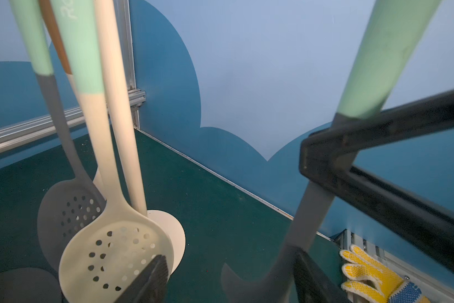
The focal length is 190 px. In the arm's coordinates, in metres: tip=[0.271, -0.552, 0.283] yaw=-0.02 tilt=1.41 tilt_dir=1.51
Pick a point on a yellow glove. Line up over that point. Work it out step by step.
Yellow glove: at (371, 276)
Spot straight below the gripper: below the picture
Error right in the picture ≈ 0.355 m
Error up in the picture ≈ 0.117 m
Picture right, in the arm's axes = (cos(yaw), sin(yaw)) = (cos(-0.02), sin(-0.02)) = (1.000, -0.020)
Picture up, in the arm's axes = (-sin(yaw), cos(yaw)) = (0.020, 1.000)
Move = error right × picture right + error up × picture up = 0.355 × (1.000, -0.020) + 0.117 × (0.020, 1.000) = (0.357, 0.110) m
Goal = tip + move = (0.271, -0.552) + (0.357, 0.110) = (0.628, -0.442) m
Length of the move = √(0.357² + 0.110²) = 0.374 m
Lined up before the move (within 0.02 m)? 0.374 ≥ 0.02, so no
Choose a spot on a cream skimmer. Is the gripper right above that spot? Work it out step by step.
Cream skimmer: at (115, 247)
Spot straight below the gripper: below the picture
Error right in the picture ≈ -0.094 m
Error up in the picture ≈ 0.054 m
Picture right, in the arm's axes = (cos(yaw), sin(yaw)) = (cos(-0.02), sin(-0.02)) = (1.000, -0.020)
Picture up, in the arm's axes = (-sin(yaw), cos(yaw)) = (0.020, 1.000)
Move = error right × picture right + error up × picture up = -0.094 × (1.000, -0.020) + 0.054 × (0.020, 1.000) = (-0.093, 0.056) m
Goal = tip + move = (0.271, -0.552) + (-0.093, 0.056) = (0.178, -0.496) m
Length of the move = √((-0.093)² + 0.056²) = 0.109 m
Lined up (within 0.02 m)? 0.109 ≥ 0.02, so no
